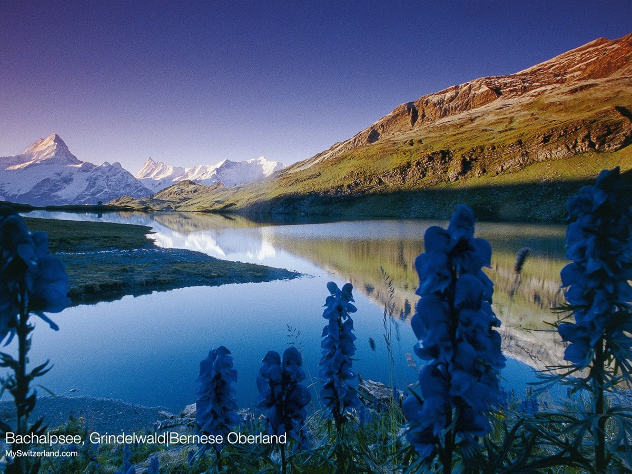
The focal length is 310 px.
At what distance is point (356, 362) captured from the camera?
441 inches

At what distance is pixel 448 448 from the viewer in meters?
1.46

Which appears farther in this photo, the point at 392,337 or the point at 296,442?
the point at 392,337

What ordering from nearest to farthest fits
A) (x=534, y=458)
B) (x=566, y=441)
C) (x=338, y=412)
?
1. (x=566, y=441)
2. (x=534, y=458)
3. (x=338, y=412)

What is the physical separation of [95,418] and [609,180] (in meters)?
11.7

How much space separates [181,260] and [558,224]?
70.8 metres

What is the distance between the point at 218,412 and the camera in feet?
10.6

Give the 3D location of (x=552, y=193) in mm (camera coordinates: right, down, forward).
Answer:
(60620, -11034, 75523)

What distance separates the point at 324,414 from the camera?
3403mm

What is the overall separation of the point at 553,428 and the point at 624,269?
2.46 meters

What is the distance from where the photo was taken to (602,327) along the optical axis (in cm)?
194

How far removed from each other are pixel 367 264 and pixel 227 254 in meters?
20.1

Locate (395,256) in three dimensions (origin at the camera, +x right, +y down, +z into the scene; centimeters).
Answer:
(849, 205, 3183)

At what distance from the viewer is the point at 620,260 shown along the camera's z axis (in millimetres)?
1929

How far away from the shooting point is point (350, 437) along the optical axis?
9.97 ft

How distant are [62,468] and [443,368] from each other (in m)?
7.47

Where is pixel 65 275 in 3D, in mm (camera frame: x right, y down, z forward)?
(-1451, 227, 1858)

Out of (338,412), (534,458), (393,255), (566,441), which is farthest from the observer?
(393,255)

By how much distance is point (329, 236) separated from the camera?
53904 mm

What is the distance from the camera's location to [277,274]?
26894 mm

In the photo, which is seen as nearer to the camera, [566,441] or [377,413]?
[566,441]

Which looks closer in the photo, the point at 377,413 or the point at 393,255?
the point at 377,413

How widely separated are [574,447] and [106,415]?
36.0ft
